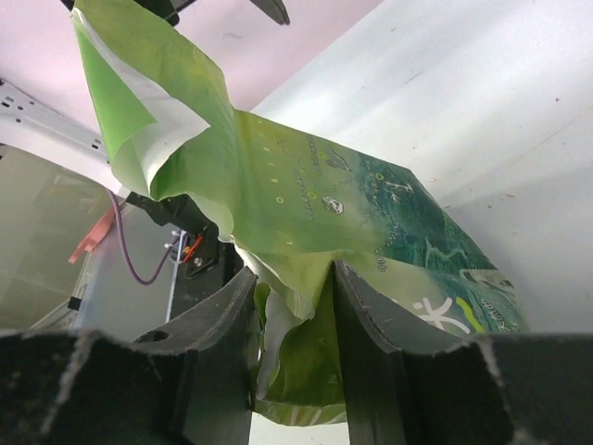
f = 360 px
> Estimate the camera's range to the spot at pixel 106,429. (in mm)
I'd say 35mm.
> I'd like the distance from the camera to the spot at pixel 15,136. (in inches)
Maybe 17.6in.
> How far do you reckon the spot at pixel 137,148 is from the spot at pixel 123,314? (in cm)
~66.8cm
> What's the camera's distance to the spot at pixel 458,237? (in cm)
Its depth is about 25.0cm.
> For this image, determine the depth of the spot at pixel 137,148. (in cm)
The spot at pixel 137,148 sits about 11.7cm away.
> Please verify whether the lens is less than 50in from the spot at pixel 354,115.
yes
